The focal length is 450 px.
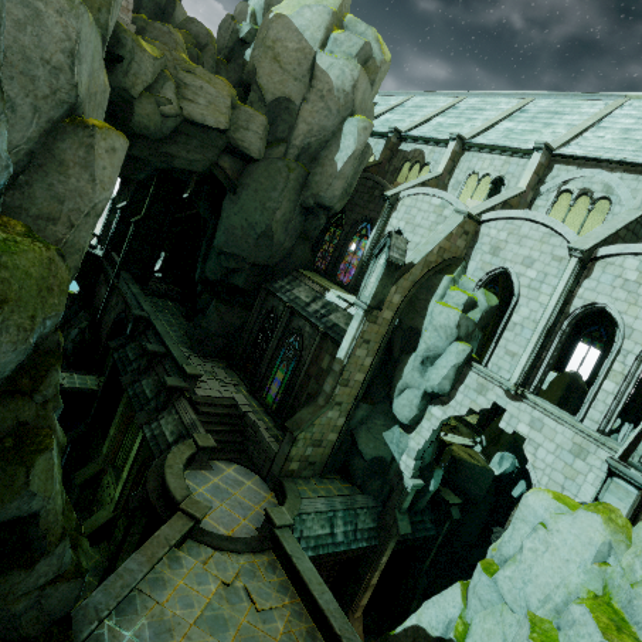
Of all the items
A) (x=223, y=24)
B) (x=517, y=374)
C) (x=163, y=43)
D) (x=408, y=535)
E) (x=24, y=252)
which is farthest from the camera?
(x=223, y=24)

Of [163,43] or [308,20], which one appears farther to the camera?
[308,20]

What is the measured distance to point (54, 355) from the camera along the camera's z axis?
12005 mm

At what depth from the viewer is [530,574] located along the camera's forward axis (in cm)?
1225

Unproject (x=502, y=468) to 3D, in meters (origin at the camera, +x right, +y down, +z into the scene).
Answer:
(12.70, 10.18, 32.03)

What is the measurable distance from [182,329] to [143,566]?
2003 cm

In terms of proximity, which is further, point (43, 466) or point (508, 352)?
point (508, 352)

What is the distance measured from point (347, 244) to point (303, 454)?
14.0 m

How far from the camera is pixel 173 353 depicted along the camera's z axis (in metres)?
26.0

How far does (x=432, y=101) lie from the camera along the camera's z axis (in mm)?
36091

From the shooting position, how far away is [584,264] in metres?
17.8

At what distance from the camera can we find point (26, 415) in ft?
35.3

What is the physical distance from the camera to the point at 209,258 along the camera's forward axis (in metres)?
29.1

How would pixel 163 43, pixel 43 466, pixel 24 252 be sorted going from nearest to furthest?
pixel 24 252, pixel 43 466, pixel 163 43

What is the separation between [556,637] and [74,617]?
38.2 ft

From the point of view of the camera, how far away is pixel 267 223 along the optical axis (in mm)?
25589

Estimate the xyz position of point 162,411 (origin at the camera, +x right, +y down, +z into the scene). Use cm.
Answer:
(-812, 458, 2391)

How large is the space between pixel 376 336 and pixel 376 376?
2.68 meters

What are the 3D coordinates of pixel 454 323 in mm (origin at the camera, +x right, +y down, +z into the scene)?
(6159, 78, 20763)

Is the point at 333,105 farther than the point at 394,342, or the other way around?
the point at 333,105

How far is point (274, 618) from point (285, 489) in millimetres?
5993

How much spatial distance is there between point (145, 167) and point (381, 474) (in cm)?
2003

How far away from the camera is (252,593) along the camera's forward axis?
1576cm
